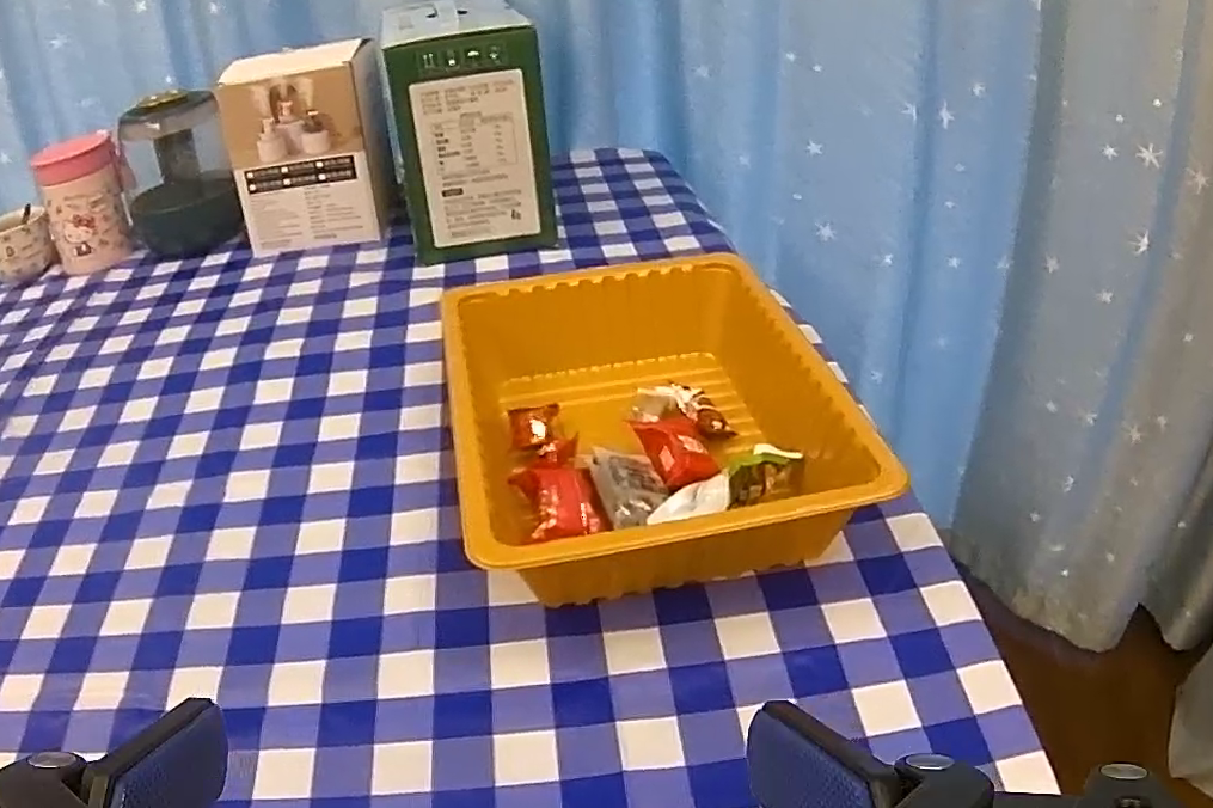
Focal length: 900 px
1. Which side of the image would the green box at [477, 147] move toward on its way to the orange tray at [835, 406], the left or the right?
right
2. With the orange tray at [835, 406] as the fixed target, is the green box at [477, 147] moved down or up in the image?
down
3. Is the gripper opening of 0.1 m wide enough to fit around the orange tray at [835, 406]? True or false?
False.
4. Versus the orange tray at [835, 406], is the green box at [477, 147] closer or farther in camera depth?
farther
